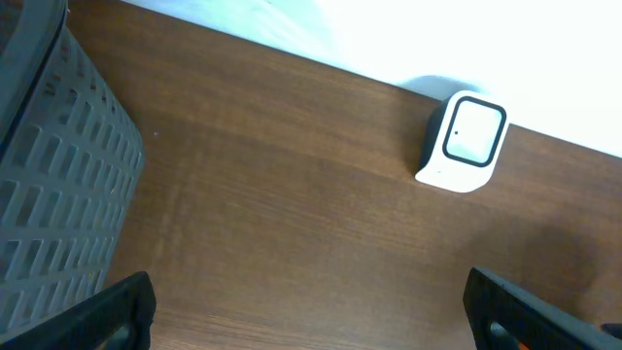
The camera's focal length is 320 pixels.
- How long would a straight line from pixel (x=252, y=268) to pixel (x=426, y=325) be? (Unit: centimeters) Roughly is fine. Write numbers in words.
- Twenty-six centimetres
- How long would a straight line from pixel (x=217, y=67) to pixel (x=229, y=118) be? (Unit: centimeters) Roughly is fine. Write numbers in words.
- Eight centimetres
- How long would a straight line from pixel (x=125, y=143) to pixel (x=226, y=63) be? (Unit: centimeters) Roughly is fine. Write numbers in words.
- Twenty centimetres
